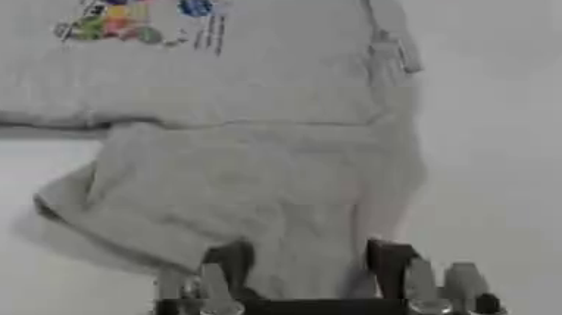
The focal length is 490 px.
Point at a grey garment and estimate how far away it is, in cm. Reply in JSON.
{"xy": [187, 190], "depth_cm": 24.5}
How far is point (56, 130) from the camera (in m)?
0.29
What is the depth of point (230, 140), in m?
0.28
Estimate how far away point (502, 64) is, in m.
0.42
